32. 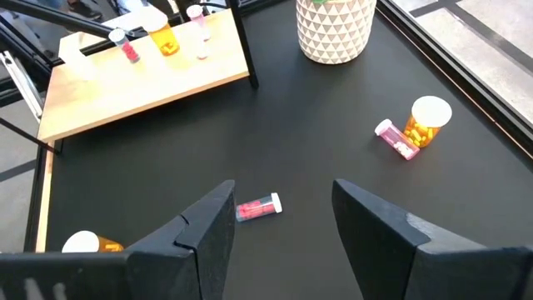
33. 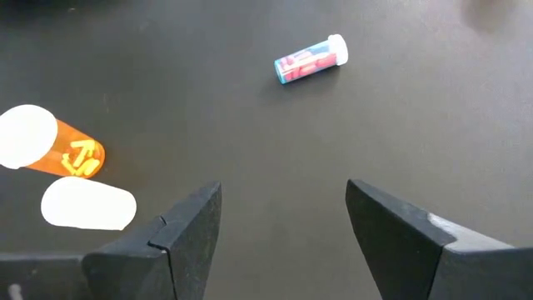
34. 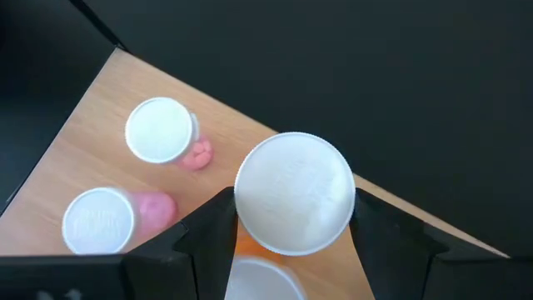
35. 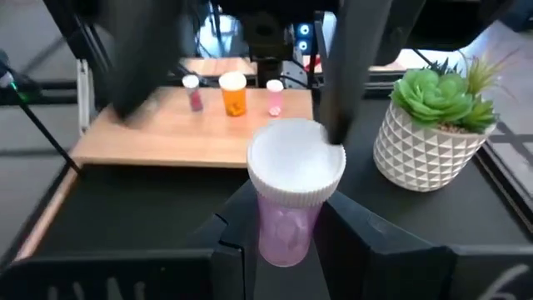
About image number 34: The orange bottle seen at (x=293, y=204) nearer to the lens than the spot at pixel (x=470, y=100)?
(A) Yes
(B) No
(A) Yes

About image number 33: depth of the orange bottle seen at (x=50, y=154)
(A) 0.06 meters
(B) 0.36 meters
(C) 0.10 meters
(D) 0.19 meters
(D) 0.19 meters

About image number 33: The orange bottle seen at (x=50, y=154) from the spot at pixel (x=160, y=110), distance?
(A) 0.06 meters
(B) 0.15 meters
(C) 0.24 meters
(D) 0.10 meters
(D) 0.10 meters

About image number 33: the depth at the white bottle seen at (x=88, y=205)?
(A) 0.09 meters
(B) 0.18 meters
(B) 0.18 meters

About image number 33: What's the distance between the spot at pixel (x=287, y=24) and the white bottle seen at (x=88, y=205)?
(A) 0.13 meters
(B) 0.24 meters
(B) 0.24 meters

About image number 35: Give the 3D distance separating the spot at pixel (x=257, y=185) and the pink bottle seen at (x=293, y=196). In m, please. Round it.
0.01 meters

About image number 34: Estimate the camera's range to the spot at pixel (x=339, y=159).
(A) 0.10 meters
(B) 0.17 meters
(A) 0.10 meters

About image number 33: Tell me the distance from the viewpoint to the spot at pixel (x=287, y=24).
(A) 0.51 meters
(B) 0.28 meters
(B) 0.28 meters

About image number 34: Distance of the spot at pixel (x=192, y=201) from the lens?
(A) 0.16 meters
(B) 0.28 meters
(A) 0.16 meters

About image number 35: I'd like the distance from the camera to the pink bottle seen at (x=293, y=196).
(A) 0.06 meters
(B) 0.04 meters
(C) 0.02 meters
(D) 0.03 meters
(A) 0.06 meters

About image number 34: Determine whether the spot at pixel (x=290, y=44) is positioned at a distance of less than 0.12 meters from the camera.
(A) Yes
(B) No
(B) No

